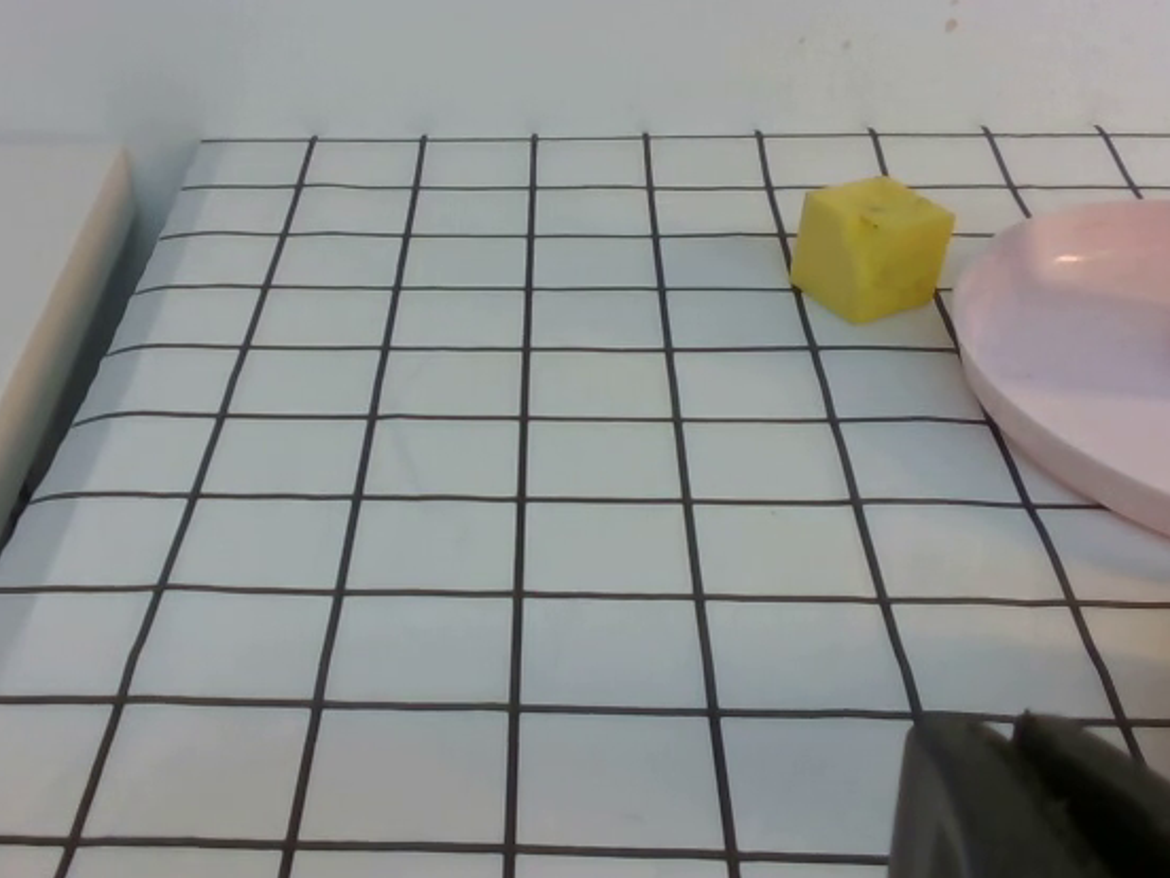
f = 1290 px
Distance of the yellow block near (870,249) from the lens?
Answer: roughly 50.0 centimetres
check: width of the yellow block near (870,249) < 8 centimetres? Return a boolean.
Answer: true
